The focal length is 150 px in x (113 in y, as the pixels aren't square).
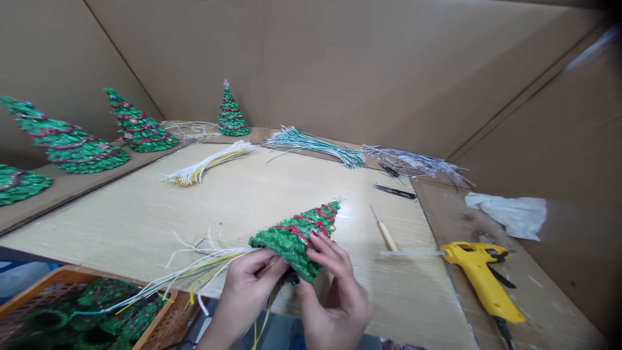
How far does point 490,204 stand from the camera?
352 millimetres

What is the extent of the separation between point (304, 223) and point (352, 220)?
0.140 meters

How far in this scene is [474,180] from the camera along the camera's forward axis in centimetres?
191.6

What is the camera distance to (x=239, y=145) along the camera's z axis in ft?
1.422

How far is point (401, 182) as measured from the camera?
16.69 inches

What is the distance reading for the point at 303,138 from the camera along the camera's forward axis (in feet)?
1.764

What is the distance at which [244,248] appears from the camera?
0.206 m

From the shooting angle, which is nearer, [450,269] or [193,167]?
[450,269]

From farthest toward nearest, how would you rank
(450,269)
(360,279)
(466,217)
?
(466,217) > (450,269) > (360,279)

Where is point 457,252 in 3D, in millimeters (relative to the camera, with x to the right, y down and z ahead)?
(235, 161, 241)

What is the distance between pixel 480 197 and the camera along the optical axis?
0.368 metres

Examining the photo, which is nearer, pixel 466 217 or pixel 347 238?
pixel 347 238

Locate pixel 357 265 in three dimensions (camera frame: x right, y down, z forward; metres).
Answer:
(0.075, 0.186, 0.239)

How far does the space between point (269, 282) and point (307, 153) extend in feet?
1.338

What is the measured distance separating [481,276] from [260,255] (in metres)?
0.320

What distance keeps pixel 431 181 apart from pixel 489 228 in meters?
0.179

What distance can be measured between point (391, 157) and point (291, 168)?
14.31 inches

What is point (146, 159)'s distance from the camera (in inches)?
14.80

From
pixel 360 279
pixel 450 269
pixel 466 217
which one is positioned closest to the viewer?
pixel 360 279

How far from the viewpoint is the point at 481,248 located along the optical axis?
251mm

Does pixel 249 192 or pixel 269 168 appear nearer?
pixel 249 192

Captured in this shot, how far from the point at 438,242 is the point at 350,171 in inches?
10.75

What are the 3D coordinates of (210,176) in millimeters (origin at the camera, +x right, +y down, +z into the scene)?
(-234, 1, 362)
